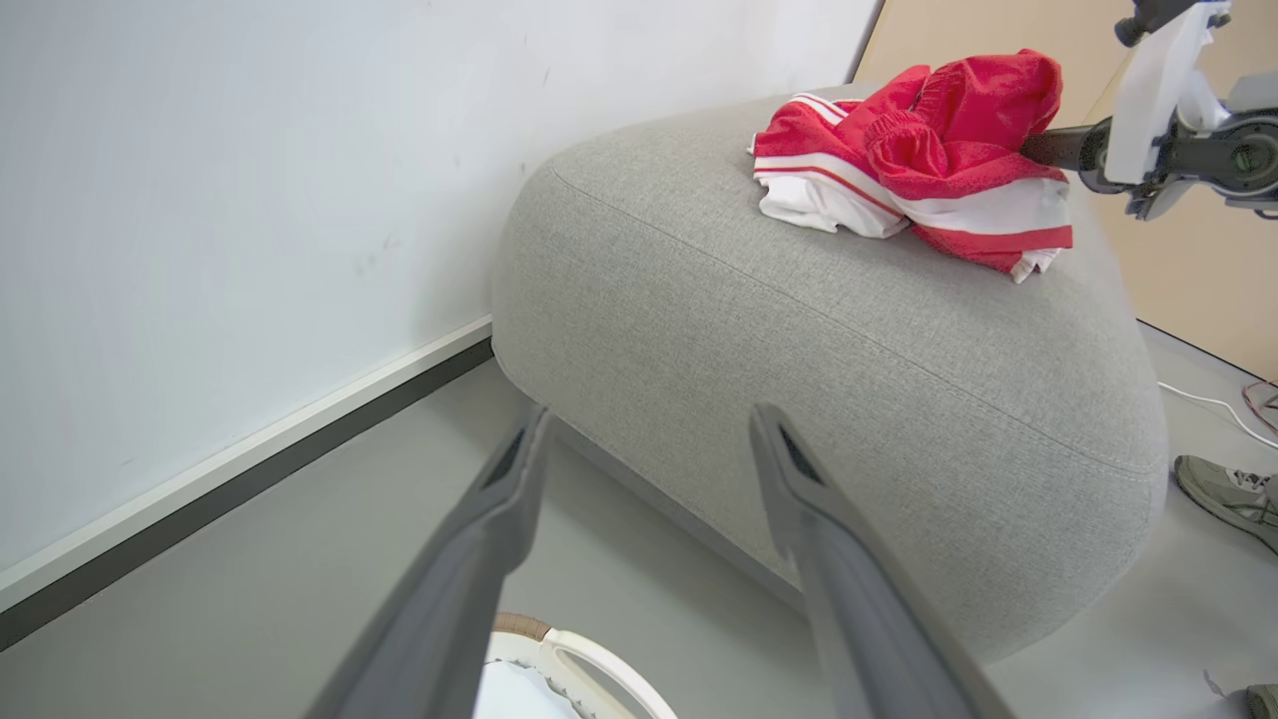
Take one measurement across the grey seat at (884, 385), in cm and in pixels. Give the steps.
Actual span: about 53.0 cm
Edges: (499, 245), (1166, 488)
Span in pixels = sqrt((1166 - 499)^2 + (488 - 245)^2) = 710 px
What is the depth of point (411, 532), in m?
0.494
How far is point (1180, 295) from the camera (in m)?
1.147
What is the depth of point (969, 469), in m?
0.301
